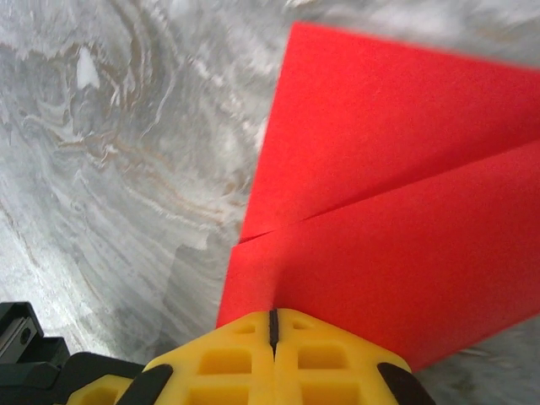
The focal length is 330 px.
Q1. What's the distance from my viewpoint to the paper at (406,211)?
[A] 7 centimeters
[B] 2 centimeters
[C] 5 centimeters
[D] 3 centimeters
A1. A

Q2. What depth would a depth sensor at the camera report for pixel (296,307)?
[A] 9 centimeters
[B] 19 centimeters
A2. A

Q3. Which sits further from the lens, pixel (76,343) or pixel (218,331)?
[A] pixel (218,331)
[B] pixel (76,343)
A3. B

